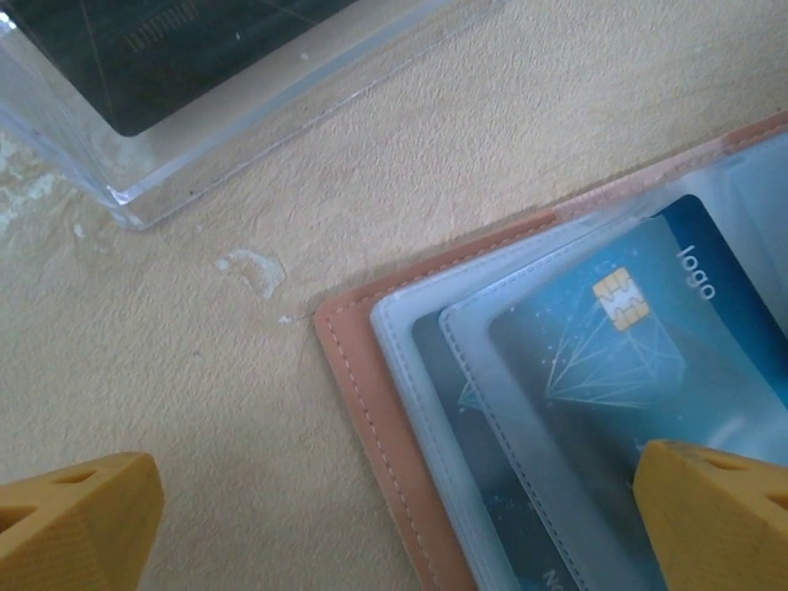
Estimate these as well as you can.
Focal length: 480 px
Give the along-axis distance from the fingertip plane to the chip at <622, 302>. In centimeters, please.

1.7 cm.

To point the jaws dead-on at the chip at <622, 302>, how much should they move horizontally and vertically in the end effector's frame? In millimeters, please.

46 mm to the right, 28 mm up.

